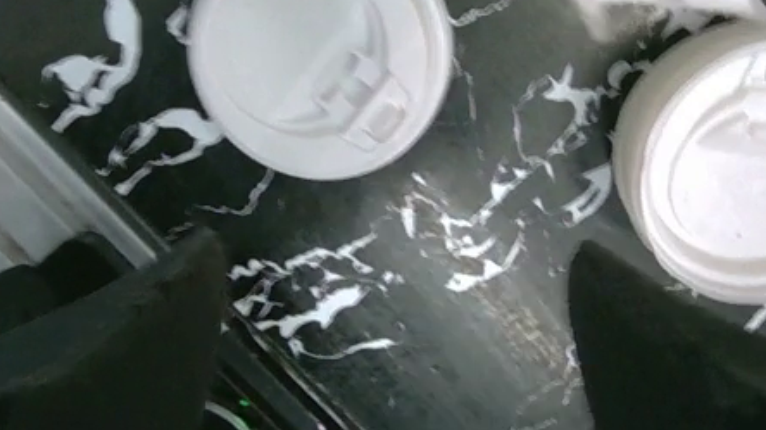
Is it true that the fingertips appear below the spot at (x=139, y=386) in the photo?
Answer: No.
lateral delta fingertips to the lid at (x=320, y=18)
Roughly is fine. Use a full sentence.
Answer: Seen from the wrist camera, the lid at (x=320, y=18) is offset from the fingertips by 26 mm left.
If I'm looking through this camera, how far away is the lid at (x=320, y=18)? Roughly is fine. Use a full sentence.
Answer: Along the camera's viewing axis, the lid at (x=320, y=18) is 243 mm out.
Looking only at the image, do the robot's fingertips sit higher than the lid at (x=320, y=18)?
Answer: No.
